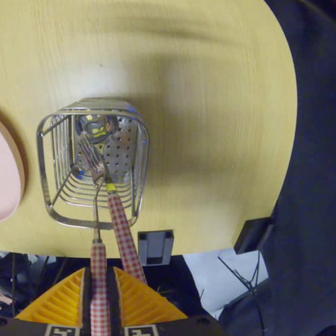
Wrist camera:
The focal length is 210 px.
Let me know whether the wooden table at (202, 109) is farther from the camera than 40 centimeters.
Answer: no
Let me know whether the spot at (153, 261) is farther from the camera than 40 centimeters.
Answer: no
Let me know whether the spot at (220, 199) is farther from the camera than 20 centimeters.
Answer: yes
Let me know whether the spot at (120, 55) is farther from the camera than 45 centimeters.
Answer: no
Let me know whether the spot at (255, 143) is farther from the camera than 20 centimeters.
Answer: yes
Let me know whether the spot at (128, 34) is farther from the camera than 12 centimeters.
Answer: yes
